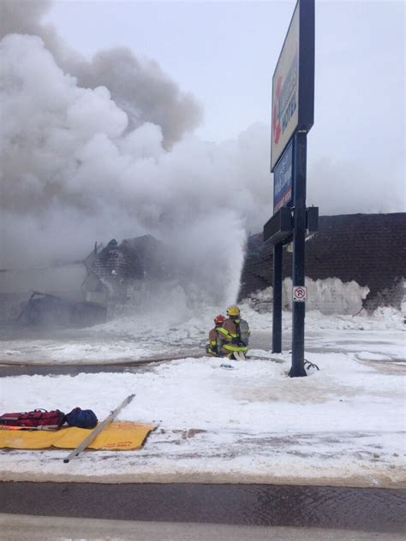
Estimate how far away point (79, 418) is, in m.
4.121
